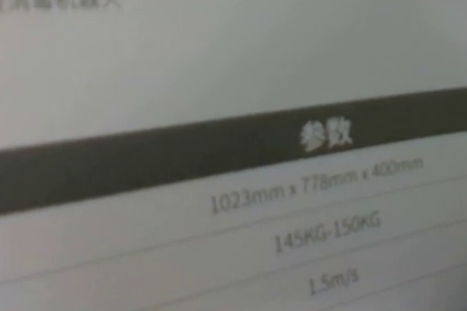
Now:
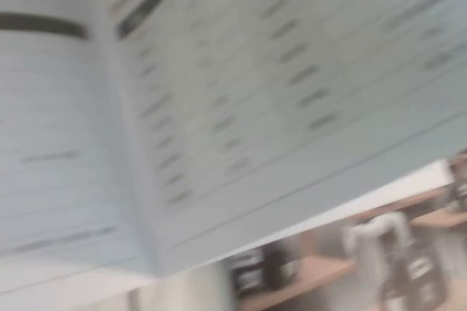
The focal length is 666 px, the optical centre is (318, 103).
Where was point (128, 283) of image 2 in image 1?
out of view
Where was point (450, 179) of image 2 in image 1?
out of view
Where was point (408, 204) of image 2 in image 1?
out of view
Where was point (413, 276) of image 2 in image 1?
out of view
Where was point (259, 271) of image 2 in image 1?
out of view
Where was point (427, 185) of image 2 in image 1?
out of view
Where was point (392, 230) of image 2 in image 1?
out of view
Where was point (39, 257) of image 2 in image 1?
out of view
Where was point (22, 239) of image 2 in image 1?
out of view
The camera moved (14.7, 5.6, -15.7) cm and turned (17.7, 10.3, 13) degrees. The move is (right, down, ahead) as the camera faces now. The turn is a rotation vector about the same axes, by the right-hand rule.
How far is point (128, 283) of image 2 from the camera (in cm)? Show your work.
Same point in image 1: out of view, so can't triangulate
Depth ≈ 27.4 cm
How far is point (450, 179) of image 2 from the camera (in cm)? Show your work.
Same point in image 1: out of view, so can't triangulate
Depth ≈ 45.0 cm
